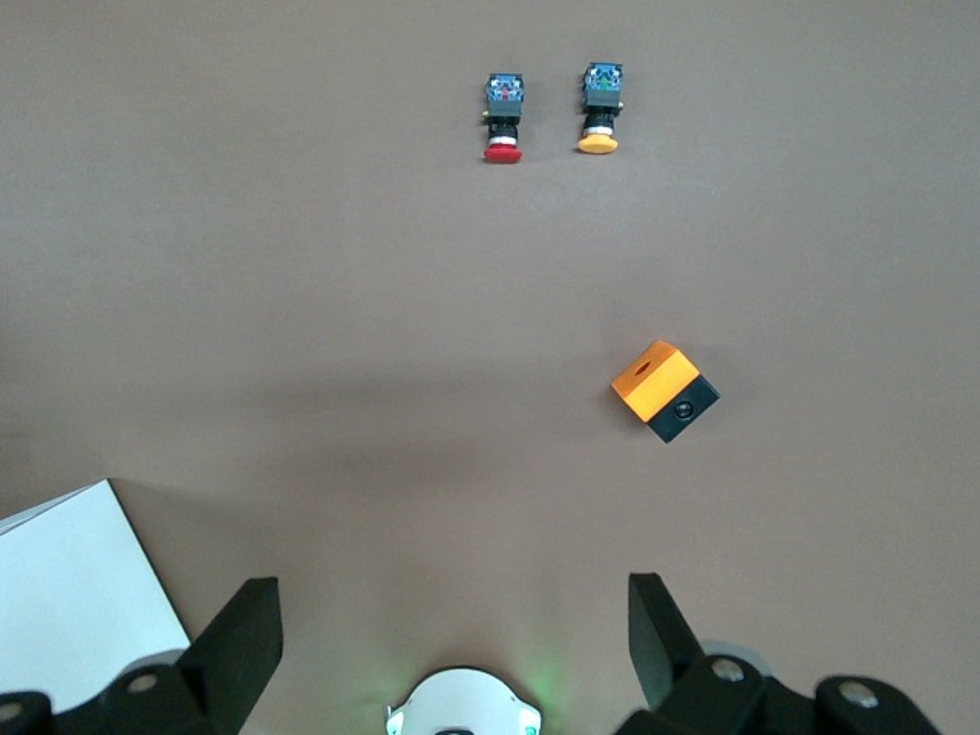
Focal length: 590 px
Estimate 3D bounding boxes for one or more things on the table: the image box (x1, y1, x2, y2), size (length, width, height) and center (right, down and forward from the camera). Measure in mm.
- toy figurine: [484, 74, 524, 164]; [80, 37, 29]; [13, -246, 590] mm
- toy figurine: [579, 63, 623, 155]; [80, 38, 26]; [109, -257, 587] mm
- orange and black block: [611, 341, 718, 443]; [73, 72, 75]; [175, 19, 611] mm

